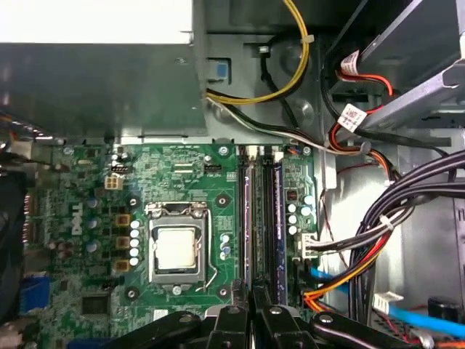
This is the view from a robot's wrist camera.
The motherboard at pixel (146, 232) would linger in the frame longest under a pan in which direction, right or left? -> Left
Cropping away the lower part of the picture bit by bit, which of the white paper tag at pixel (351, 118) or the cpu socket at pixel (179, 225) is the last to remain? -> The white paper tag
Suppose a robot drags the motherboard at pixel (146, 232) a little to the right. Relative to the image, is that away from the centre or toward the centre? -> Toward the centre
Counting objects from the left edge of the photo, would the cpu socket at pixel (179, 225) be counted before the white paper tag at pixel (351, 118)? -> Yes
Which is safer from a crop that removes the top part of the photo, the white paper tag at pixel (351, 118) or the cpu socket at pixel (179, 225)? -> The cpu socket
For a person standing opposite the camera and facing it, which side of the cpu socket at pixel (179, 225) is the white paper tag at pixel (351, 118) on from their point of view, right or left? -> Left
